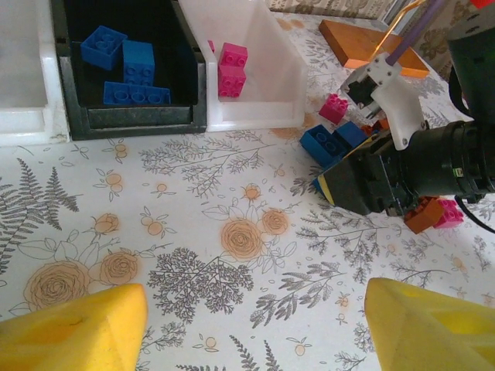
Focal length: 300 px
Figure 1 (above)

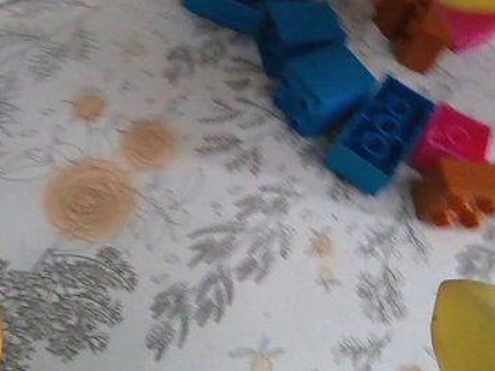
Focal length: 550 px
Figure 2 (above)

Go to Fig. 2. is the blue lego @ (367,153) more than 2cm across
yes
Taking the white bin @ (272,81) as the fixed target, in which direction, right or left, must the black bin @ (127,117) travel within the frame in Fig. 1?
right
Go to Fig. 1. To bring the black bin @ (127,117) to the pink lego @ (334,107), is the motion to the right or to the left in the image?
right
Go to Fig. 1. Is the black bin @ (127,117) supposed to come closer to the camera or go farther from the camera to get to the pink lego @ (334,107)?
farther
